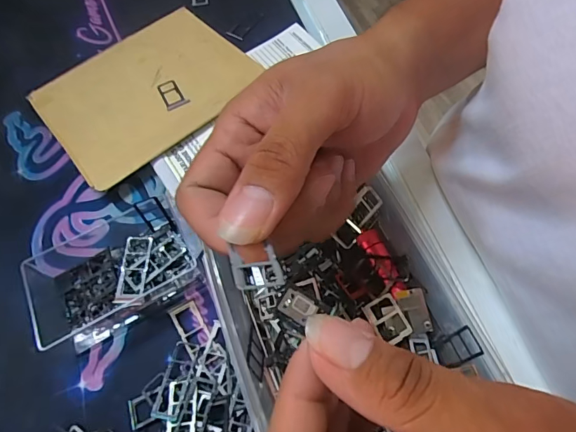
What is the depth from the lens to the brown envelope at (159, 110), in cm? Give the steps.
Edge pixels: (62, 148), (227, 39)
Physical span across the view ≈ 16.7 cm
Span in the image = √((227 - 62)² + (148 - 39)²) = 198 px
Focal length ≈ 420 px
Depth = focal length × physical span / span in the image = 420 × 16.7 / 198 = 35.4 cm
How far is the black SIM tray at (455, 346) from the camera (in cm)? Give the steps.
Edge pixels: (437, 358), (477, 339)
Physical span across the view ≈ 2.3 cm
Span in the image = √((477 - 437)² + (358 - 339)²) = 44 px
Depth = focal length × physical span / span in the image = 420 × 2.3 / 44 = 22.0 cm
